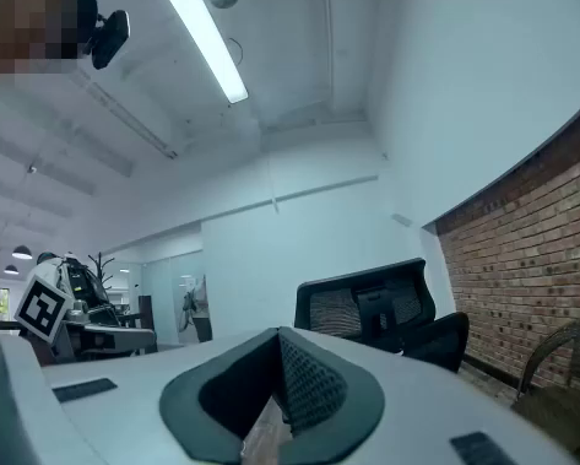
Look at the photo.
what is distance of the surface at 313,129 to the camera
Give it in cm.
227.8 centimetres
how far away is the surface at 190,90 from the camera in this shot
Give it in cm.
177.6 centimetres
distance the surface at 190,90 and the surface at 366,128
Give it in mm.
2266 millimetres
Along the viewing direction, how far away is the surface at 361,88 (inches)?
74.5 inches
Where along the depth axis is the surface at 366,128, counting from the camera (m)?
2.159 metres
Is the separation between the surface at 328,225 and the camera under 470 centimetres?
yep
